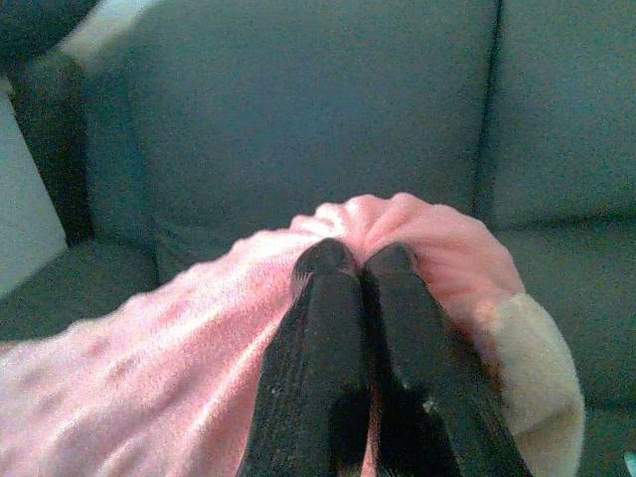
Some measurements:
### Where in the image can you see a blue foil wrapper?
No blue foil wrapper visible.

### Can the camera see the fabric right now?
Yes.

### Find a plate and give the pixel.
Plate not found.

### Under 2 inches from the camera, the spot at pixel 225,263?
No.

